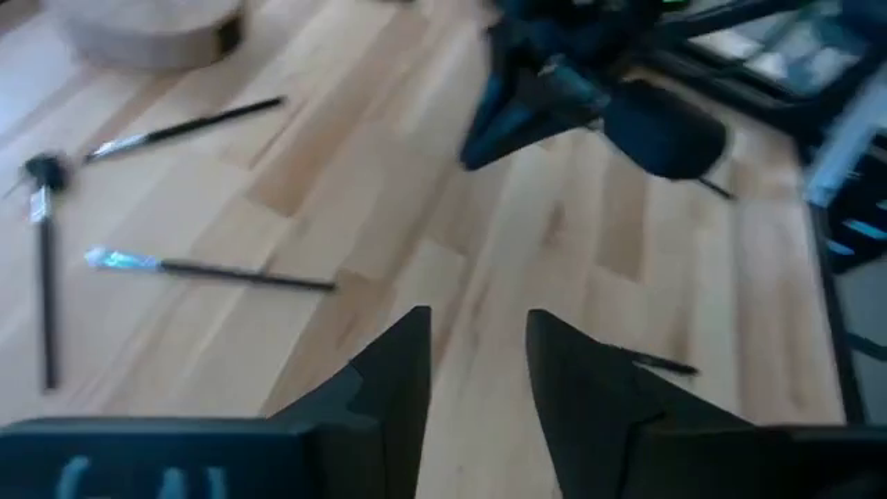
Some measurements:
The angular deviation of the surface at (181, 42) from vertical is 8°.
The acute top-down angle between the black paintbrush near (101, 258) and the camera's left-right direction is 1°.
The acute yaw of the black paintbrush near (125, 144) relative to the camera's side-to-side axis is 37°.
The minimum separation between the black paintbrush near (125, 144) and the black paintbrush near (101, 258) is 70 millimeters.
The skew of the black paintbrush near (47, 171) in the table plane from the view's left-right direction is 66°.
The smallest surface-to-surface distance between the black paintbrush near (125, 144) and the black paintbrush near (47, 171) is 14 millimeters.
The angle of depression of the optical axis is 56°.
